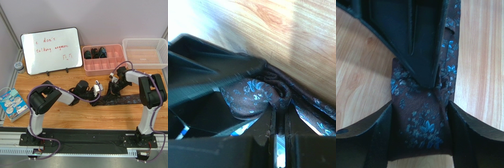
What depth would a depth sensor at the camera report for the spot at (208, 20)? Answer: The camera sees the spot at (208, 20) at a depth of 17.4 cm.
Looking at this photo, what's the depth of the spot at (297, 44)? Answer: Seen from the camera, the spot at (297, 44) lies at a depth of 9.7 cm.
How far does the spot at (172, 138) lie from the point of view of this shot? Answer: The estimated depth of the spot at (172, 138) from the camera is 17.6 cm.
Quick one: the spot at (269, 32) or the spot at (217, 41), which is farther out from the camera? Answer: Between the spot at (217, 41) and the spot at (269, 32), the one lying at greater depth is the spot at (217, 41).
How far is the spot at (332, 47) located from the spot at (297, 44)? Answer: The segment joining the spot at (332, 47) and the spot at (297, 44) has a length of 2.4 cm.
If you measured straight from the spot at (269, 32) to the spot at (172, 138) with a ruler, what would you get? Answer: The distance of the spot at (269, 32) from the spot at (172, 138) is about 13.6 cm.
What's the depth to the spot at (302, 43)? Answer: The range from the camera to the spot at (302, 43) is 9.3 cm.
